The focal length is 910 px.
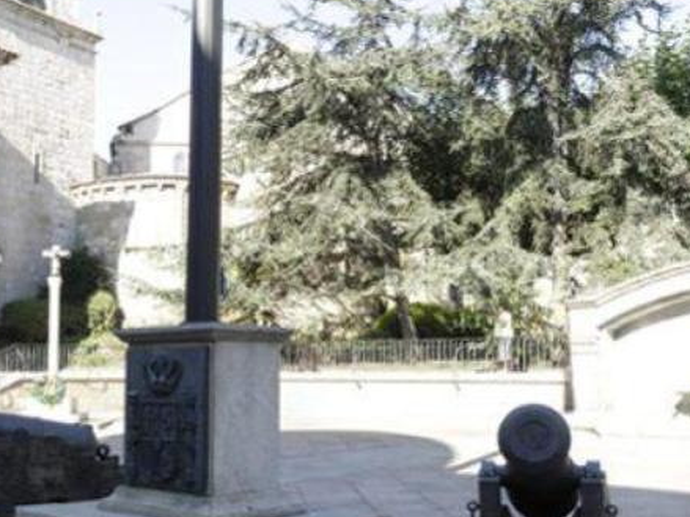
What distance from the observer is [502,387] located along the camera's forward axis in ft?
64.7

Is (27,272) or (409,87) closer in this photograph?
(409,87)

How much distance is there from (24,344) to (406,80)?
15.1m

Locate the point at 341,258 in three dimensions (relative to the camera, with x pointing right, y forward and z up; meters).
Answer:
(-0.11, 22.90, -0.02)

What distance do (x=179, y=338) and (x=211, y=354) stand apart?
0.26 m

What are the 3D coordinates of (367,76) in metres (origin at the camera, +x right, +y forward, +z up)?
(0.48, 23.18, 4.47)

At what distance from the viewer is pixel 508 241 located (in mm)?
21601

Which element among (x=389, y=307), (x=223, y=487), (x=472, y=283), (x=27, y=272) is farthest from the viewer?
(x=27, y=272)

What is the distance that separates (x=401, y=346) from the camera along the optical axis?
21.5 metres

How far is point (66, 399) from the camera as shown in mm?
21321

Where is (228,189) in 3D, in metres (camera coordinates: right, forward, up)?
(-4.25, 33.08, 2.49)

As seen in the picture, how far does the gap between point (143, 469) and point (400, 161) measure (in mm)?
19326

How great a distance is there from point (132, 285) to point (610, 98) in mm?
13088

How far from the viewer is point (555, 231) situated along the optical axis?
898 inches

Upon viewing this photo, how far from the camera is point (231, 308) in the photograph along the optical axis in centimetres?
2327

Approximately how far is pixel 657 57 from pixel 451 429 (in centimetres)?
1538

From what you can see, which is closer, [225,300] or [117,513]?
[117,513]

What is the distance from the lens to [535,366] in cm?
2027

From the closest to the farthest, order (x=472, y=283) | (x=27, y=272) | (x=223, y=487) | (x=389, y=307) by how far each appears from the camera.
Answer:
1. (x=223, y=487)
2. (x=472, y=283)
3. (x=389, y=307)
4. (x=27, y=272)

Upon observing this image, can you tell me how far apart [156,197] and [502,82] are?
51.6ft

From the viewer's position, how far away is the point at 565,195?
22.8m

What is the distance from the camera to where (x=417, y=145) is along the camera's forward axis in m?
25.1

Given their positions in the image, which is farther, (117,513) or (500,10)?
(500,10)
